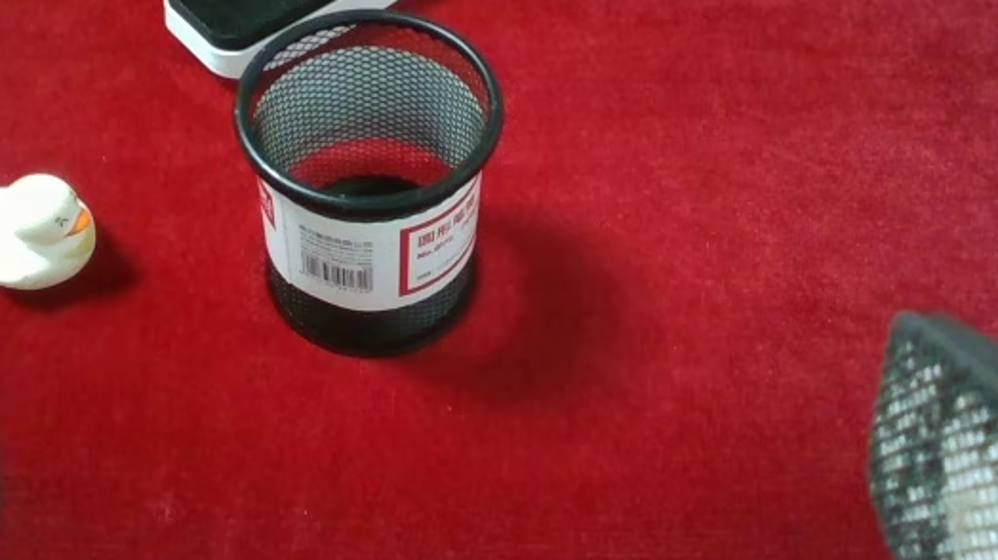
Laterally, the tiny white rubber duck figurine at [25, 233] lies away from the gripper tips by 0.139 m to the left.
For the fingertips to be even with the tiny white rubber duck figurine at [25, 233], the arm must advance 0.276 m.
